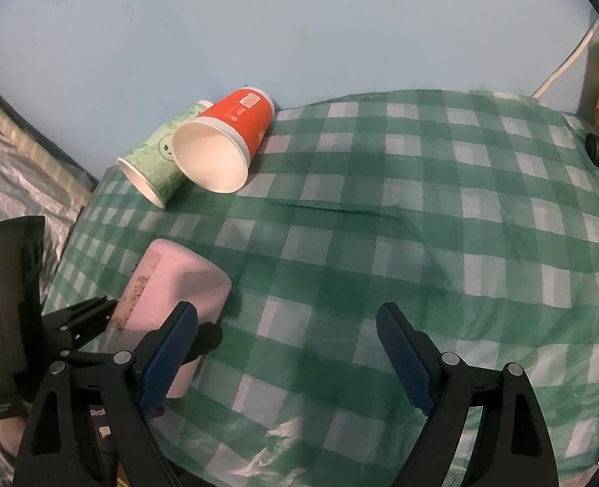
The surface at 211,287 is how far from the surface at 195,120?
About 5.6 in.

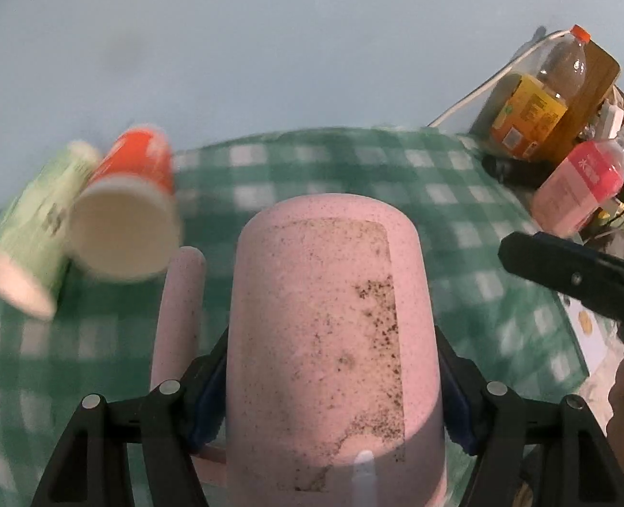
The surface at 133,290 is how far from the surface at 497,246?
About 14.1 in.

